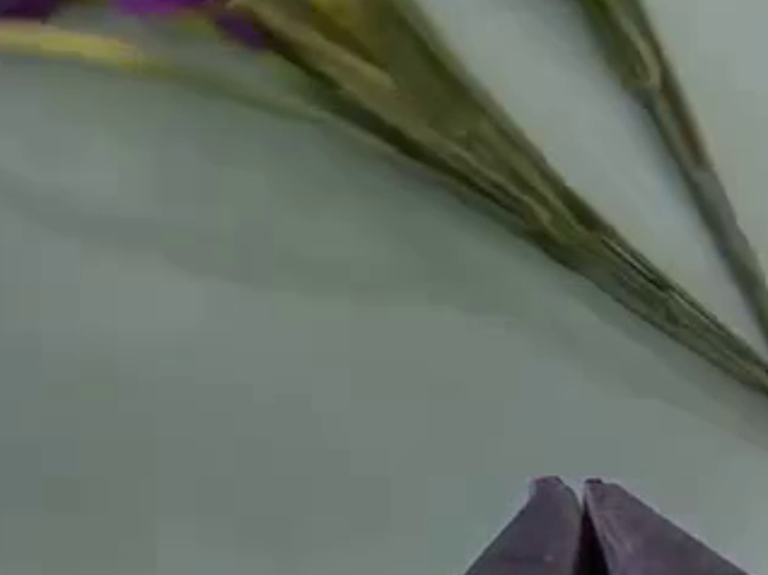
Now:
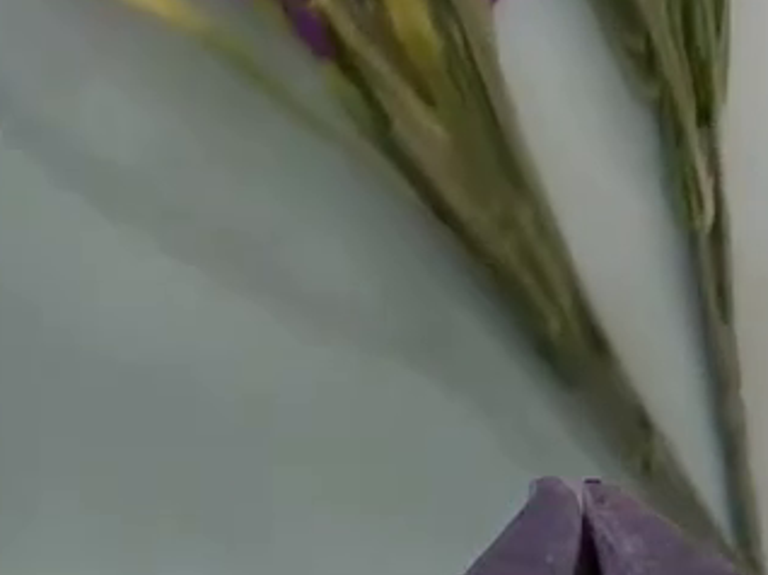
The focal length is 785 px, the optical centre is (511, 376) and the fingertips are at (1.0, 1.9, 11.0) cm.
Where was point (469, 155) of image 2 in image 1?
[418, 91]
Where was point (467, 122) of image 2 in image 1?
[406, 62]
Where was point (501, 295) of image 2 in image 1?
[486, 206]
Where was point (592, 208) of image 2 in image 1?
[544, 102]
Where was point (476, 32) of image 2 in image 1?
out of view
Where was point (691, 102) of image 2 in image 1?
out of view
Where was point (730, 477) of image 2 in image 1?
[755, 306]
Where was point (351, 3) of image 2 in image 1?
out of view
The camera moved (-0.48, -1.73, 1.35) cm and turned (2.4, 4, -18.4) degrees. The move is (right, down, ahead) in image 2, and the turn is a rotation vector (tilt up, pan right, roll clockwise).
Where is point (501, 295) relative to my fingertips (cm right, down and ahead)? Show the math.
Match in image 1: (486, 206)
Lens distortion: small
Without the rotation = (486, 206) rotated by (-2.4, -4, 18.4) degrees = (482, 231)
Shift in y = 231 - 295 = -64 px
Pixels from centre = 231 - 376 = -145 px
Depth = (focal length * move down - pixels from centre * move ahead) / shift = (785 * (-1.73) - (-145) * 1.35) / (-64) = (-1358.05 - (-195.75)) / (-64) = -1162.3 / (-64) = 18.2 cm
Right of the camera = (x - centre x) * depth / focal length = (501 - 511) * 18.2 / 785 = -0.2 cm
Down from the camera = (y - centre y) * depth / focal length = (295 - 376) * 18.2 / 785 = -1.9 cm
Offset = (right, down, depth) - fingertips = (-0.2, -1.9, 18.2) - (1.0, 1.9, 11.0) = (-1.2, -3.8, 7.2) cm
Between the fingers? no
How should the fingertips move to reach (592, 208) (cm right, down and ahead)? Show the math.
Match in image 1: (544, 102)
Lens distortion: small
Without the rotation = (544, 102) rotated by (-2.4, -4, 18.4) degrees = (568, 154)
Shift in y = 154 - 208 = -54 px
Pixels from centre = 154 - 376 = -222 px
Depth = (focal length * move down - pixels from centre * move ahead) / shift = (785 * (-1.73) - (-222) * 1.35) / (-54) = (-1358.05 - (-299.7)) / (-54) = -1058.35 / (-54) = 19.6 cm
Right of the camera = (x - centre x) * depth / focal length = (592 - 511) * 19.6 / 785 = 2.0 cm
Down from the camera = (y - centre y) * depth / focal length = (208 - 376) * 19.6 / 785 = -4.2 cm
Offset = (right, down, depth) - fingertips = (2.0, -4.2, 19.6) - (1.0, 1.9, 11.0) = (1.0, -6.1, 8.6) cm
Between the fingers? no
